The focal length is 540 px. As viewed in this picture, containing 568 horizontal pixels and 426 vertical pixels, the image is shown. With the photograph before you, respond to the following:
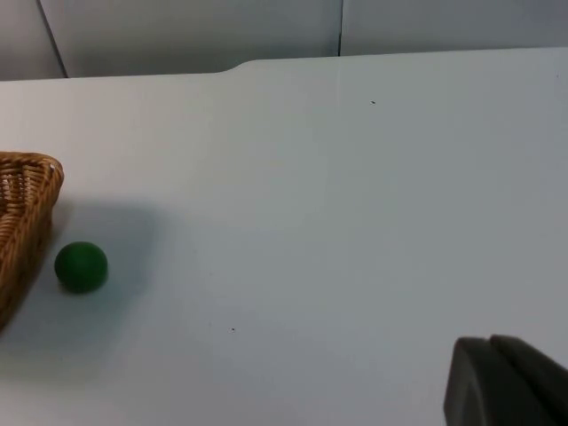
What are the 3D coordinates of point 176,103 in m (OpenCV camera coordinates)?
(-0.139, -0.163, 0.705)

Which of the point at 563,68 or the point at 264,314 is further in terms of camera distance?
the point at 563,68

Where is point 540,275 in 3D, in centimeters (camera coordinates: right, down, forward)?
(23.1, 4.2, 49.0)

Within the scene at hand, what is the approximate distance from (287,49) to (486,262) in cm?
46.0

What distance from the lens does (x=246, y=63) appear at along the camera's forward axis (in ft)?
2.53

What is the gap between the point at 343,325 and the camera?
0.46 meters

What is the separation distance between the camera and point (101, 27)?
774 mm

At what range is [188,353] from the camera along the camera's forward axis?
444 mm

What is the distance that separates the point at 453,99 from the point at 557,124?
0.12 meters

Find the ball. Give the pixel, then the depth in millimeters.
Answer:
(81, 267), 473 millimeters

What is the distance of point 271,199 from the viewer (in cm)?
57.2

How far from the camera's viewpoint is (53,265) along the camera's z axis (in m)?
0.51

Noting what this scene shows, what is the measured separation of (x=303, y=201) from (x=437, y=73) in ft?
1.03

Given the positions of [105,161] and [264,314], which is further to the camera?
[105,161]

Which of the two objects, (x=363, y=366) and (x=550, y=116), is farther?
(x=550, y=116)

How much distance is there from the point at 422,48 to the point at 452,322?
0.50m

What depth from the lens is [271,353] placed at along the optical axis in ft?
1.45

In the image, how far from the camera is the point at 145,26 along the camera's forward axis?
2.540 feet
